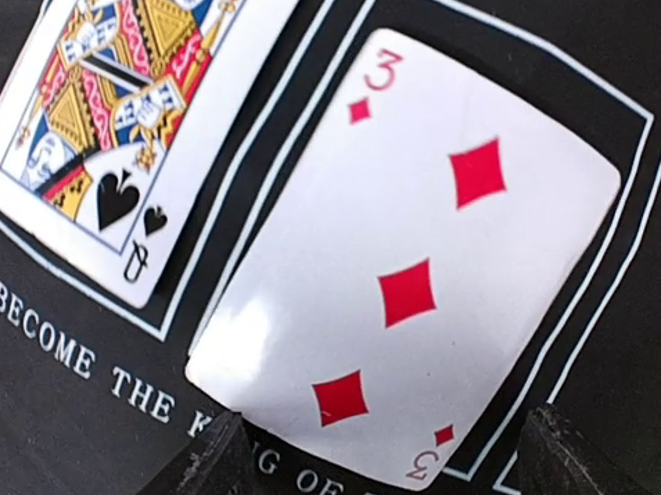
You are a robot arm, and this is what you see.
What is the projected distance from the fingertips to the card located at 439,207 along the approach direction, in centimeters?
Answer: 2 cm
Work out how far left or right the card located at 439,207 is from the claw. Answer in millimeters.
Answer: right 11 mm
